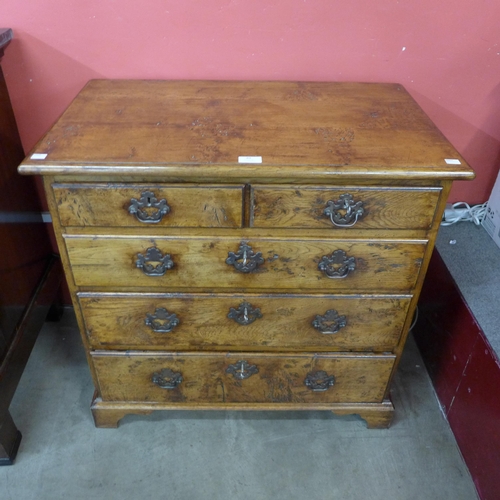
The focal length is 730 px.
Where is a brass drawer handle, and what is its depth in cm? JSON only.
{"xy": [344, 211], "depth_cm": 151.8}
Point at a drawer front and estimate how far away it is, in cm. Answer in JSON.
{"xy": [229, 249], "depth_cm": 157.3}
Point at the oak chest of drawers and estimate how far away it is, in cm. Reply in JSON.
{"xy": [244, 240], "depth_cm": 155.9}
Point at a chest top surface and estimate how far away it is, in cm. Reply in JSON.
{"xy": [248, 132], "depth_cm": 155.6}
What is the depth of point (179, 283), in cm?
163.3
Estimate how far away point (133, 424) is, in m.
1.961
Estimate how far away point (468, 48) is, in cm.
183.7
